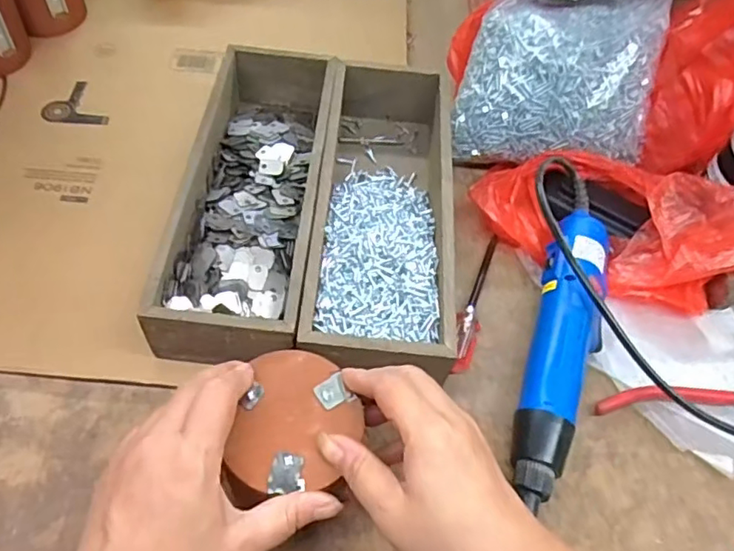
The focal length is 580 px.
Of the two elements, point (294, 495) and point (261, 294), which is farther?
point (261, 294)

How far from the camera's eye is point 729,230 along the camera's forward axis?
0.453 meters

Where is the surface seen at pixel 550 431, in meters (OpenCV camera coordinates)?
(0.117, 0.100, 0.384)

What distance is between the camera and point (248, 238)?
0.428m

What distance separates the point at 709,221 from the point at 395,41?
359 millimetres

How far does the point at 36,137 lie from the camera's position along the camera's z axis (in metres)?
0.503

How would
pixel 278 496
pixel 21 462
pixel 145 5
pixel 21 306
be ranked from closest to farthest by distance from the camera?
pixel 278 496 → pixel 21 462 → pixel 21 306 → pixel 145 5

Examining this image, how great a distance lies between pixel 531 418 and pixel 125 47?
0.519 metres

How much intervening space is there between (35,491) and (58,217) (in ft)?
0.712

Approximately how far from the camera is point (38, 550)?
339 millimetres

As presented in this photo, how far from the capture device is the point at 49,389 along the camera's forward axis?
0.392 metres

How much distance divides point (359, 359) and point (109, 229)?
0.238 meters

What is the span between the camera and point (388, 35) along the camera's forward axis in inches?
25.34

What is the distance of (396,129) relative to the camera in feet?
1.789

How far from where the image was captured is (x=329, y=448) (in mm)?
290

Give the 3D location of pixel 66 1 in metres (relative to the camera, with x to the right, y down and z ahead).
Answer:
(-0.307, -0.279, 0.573)

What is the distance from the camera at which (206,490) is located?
0.254 metres

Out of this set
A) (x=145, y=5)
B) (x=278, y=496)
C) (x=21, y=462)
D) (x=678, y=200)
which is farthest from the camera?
(x=145, y=5)

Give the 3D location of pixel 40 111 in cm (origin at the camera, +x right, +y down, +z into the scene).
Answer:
(-30.3, -15.2, 51.9)

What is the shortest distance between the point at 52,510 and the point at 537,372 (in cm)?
33.1

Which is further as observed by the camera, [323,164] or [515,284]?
[515,284]

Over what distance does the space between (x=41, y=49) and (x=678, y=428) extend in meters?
0.657
